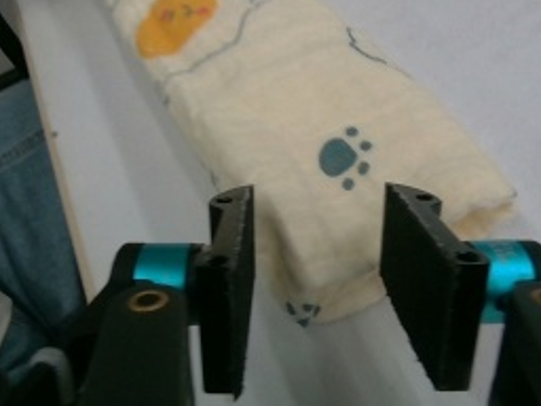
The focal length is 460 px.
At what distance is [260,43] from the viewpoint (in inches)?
6.59

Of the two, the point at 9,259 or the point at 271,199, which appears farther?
the point at 9,259

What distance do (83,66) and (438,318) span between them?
214 mm

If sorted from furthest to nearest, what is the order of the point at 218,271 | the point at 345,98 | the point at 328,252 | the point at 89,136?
the point at 89,136 > the point at 345,98 > the point at 328,252 > the point at 218,271

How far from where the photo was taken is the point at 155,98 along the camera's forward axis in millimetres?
200

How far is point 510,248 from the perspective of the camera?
0.258 feet

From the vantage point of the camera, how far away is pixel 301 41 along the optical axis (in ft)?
0.543

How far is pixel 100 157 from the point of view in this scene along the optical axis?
191mm

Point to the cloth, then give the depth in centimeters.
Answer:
(301,89), 15.4 centimeters

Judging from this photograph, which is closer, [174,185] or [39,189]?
[174,185]

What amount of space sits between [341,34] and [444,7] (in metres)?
0.050

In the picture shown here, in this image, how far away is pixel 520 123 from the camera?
14.6 centimetres

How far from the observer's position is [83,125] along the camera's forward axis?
20.5cm

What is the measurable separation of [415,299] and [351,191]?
0.156 ft

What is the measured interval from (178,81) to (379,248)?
0.323 ft

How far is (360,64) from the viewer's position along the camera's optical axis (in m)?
0.157

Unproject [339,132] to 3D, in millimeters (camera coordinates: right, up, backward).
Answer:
(21, 22, -140)

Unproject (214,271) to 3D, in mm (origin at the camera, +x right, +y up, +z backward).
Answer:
(-9, -10, -70)
